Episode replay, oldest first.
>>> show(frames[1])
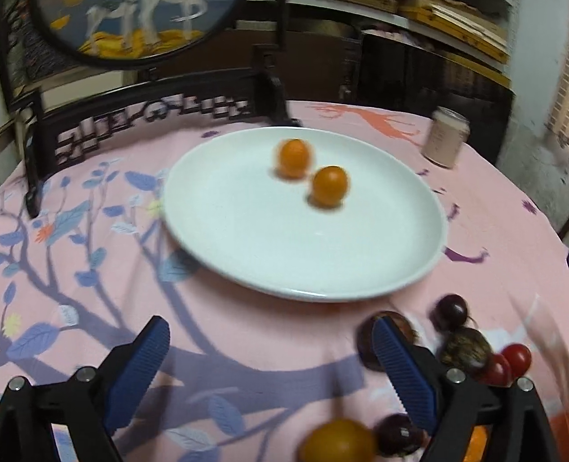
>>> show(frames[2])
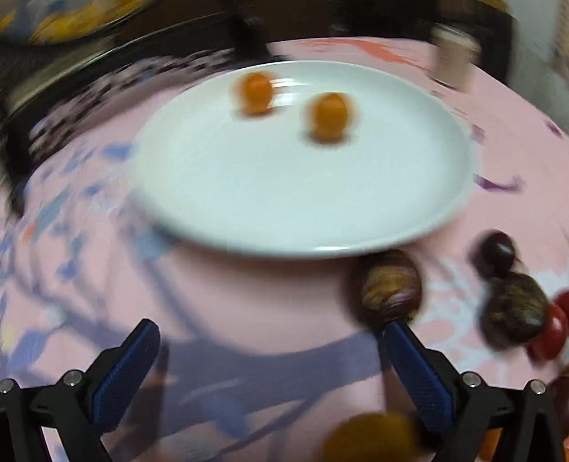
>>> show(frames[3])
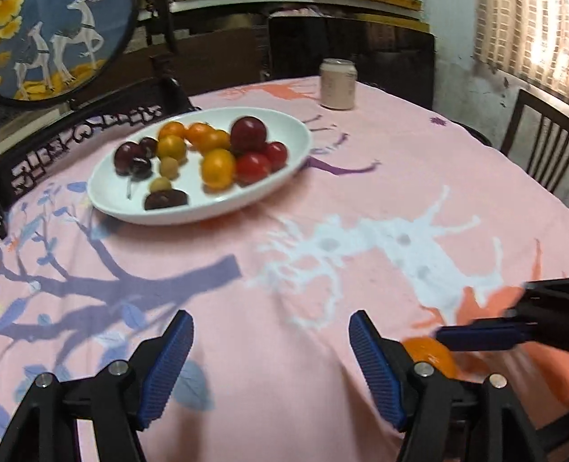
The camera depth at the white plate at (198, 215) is two hundred five millimetres.
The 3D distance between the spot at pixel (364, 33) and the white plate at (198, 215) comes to one thousand two hundred eighty-eight millimetres.
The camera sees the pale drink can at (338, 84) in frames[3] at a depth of four hundred twenty-four millimetres.
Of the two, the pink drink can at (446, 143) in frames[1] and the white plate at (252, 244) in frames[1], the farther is the pink drink can.
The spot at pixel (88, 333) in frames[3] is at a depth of one hundred fifty-two millimetres.
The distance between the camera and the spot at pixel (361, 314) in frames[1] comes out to one hundred eighty-two millimetres.
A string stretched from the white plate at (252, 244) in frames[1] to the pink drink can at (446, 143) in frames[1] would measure three hundred fifty-eight millimetres.
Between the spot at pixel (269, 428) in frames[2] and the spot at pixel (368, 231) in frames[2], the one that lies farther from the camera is the spot at pixel (368, 231) in frames[2].
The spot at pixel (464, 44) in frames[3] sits one thousand sixteen millimetres from the camera.
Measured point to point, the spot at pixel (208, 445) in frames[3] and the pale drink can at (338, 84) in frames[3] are five hundred two millimetres apart.
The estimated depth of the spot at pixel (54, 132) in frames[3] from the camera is three hundred millimetres.
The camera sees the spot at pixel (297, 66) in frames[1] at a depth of nine hundred fifty-nine millimetres.
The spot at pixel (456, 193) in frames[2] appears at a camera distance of one hundred thirty-six millimetres.
